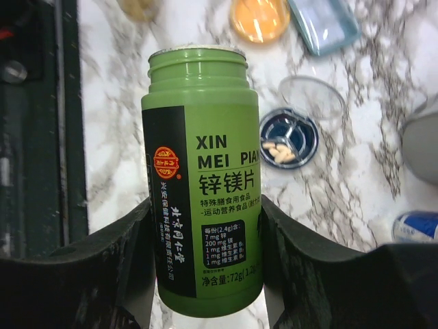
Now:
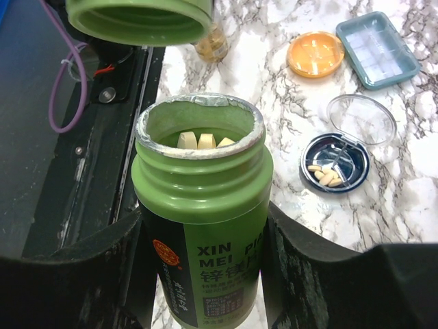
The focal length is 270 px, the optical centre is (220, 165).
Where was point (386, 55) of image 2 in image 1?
[330, 16]
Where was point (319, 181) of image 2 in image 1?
[274, 158]
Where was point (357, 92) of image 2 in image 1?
[303, 58]
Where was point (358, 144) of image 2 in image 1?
[307, 119]
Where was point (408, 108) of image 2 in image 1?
[349, 74]
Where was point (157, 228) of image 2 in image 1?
on the gripper
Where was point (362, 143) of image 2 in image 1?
[311, 116]
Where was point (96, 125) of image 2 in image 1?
[10, 112]
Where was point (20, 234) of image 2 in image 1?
out of view
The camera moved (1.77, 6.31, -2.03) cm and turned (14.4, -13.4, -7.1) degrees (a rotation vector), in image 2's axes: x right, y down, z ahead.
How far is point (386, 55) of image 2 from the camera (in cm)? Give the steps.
Same point in image 1: (330, 16)
Lens distortion: small
Without the rotation = (330, 16) rotated by (-14.4, 13.4, 7.1) degrees = (412, 100)
Disparity in y = 100 - 55 = 45 px
Pixels from centre = 100 - 165 = -65 px
Depth = (focal length * move down - pixels from centre * move ahead) / disparity = (270 * 6.31 - (-65) * (-2.03)) / 45 = (1703.7 - 131.95) / 45 = 1571.75 / 45 = 34.9 cm
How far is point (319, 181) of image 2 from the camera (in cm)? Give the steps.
Same point in image 1: (274, 158)
Lens distortion: small
Without the rotation = (274, 158) rotated by (-14.4, 13.4, 7.1) degrees = (343, 241)
Disparity in y = 241 - 181 = 60 px
Pixels from centre = 241 - 165 = 76 px
Depth = (focal length * move down - pixels from centre * move ahead) / disparity = (270 * 6.31 - 76 * (-2.03)) / 60 = (1703.7 - (-154.28)) / 60 = 1857.98 / 60 = 31.0 cm
